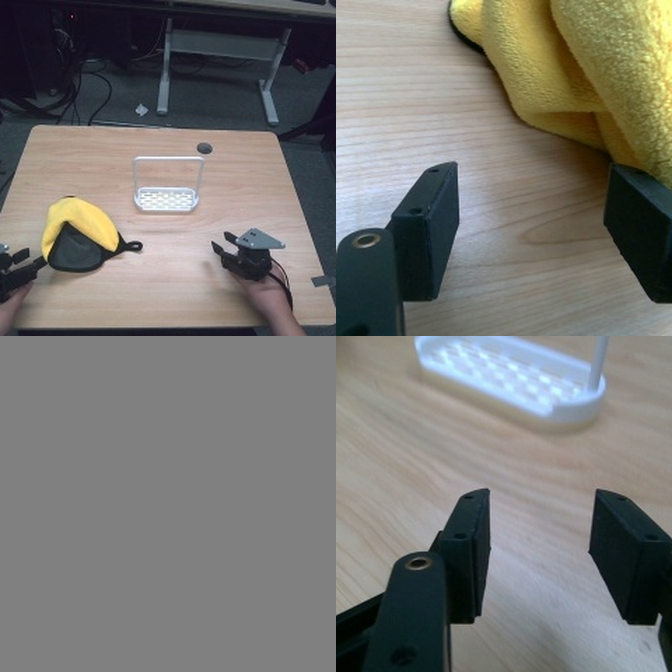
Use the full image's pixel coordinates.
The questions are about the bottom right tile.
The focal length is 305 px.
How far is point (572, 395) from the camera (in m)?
0.229
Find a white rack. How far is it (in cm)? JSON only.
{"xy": [514, 384], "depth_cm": 23.7}
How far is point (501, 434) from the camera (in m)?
0.216
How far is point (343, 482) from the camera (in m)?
0.183
